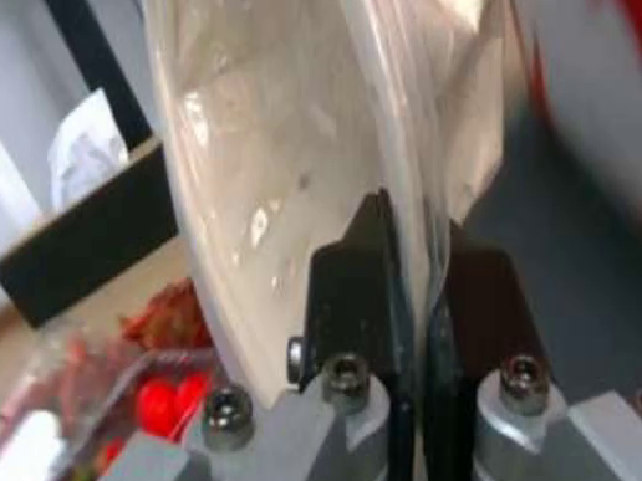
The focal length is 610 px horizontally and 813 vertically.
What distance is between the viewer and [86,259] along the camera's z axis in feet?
2.32

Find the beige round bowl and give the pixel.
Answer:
[270, 83]

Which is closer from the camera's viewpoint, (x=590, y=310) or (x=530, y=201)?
(x=590, y=310)

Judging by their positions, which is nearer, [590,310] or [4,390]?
[590,310]

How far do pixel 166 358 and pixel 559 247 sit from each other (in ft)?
0.86

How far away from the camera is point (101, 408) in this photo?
415 mm

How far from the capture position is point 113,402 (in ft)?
1.36

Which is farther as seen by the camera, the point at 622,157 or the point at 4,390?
the point at 4,390

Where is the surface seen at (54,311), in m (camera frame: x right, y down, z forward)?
(-0.314, 0.062, 0.723)

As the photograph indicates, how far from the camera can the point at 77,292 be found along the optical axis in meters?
0.72

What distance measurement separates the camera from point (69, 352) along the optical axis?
482mm

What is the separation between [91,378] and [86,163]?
326 millimetres

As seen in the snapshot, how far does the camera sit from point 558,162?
0.40 meters

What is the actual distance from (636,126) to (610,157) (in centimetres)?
3.6

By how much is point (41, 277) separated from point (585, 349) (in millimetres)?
622

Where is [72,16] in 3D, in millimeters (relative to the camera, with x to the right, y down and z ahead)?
(-352, -239, 855)

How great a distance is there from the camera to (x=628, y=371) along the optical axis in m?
0.26

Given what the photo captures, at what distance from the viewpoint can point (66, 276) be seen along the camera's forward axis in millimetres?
711
